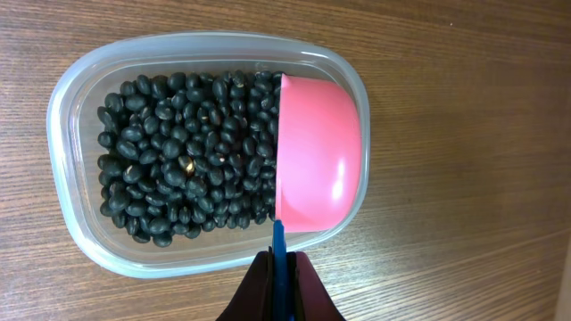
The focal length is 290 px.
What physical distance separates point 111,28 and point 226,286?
20.8 centimetres

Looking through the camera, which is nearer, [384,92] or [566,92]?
[384,92]

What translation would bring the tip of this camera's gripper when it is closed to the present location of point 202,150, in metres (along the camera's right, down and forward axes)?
(-0.043, -0.040, 0.061)

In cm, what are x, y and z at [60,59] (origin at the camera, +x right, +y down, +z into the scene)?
(-13.6, -6.2, 17.5)

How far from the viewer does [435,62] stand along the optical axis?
273 mm

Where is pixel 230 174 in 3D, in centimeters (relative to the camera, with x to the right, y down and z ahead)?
(-2.9, 0.8, 16.3)

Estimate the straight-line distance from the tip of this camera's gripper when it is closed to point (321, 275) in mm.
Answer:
196

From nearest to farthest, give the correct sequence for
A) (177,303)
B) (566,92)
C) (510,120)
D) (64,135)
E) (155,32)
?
(64,135) < (155,32) < (177,303) < (510,120) < (566,92)

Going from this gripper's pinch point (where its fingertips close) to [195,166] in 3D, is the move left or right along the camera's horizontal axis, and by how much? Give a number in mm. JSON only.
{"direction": "left", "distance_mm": 46}

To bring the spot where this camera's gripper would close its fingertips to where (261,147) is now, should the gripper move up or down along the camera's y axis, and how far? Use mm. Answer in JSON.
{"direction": "up", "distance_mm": 42}

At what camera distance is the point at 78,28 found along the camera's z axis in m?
0.176

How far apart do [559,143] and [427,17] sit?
264mm

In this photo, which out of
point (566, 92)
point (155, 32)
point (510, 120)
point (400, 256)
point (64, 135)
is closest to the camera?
point (64, 135)

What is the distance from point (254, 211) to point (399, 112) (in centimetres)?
17.3

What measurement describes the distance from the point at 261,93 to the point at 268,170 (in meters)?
0.046

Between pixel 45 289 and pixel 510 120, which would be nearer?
pixel 45 289

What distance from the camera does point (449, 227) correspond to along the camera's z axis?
321 millimetres

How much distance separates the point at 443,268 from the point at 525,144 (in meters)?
0.177

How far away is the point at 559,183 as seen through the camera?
1.239ft

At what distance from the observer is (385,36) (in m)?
0.250

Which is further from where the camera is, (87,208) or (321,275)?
(321,275)

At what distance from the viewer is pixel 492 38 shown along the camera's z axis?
11.49 inches

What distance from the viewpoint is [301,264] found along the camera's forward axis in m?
0.080

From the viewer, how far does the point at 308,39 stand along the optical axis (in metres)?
0.227

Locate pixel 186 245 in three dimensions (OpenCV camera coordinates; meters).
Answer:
(-0.054, 0.048, 0.162)

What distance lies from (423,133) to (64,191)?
285mm

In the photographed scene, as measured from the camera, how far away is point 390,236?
0.962ft
